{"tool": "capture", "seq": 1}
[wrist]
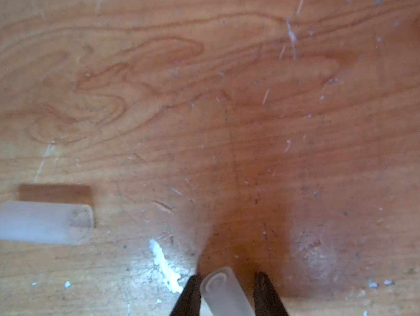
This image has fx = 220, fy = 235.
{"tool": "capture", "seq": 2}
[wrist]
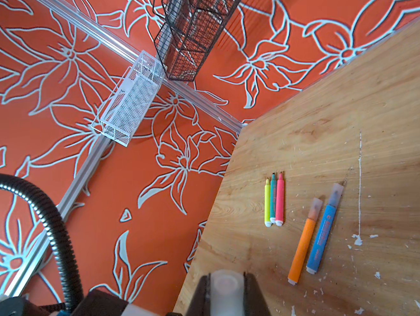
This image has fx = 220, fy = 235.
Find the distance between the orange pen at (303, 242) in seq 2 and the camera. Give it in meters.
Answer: 0.334
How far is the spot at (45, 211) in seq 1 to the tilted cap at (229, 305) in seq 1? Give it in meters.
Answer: 0.085
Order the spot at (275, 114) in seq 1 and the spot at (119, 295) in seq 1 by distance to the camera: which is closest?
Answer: spot at (275, 114) in seq 1
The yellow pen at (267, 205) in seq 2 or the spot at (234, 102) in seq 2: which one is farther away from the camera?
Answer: spot at (234, 102) in seq 2
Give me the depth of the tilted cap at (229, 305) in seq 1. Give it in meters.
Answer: 0.091
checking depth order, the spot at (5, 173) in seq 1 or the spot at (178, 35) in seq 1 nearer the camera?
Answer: spot at (178, 35) in seq 1
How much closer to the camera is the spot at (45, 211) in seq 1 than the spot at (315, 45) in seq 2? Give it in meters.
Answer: 0.405
